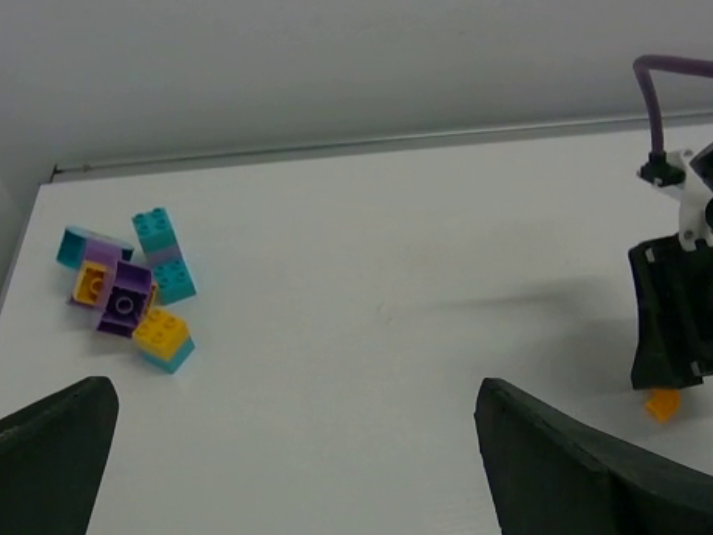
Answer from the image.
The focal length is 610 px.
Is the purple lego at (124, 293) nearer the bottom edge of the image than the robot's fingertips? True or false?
false
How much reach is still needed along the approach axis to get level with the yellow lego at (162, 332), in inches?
8.6 inches
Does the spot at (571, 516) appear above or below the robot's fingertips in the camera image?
below
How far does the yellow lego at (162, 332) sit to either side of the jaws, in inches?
4.6 inches to the left
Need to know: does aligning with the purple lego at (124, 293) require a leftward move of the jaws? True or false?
true
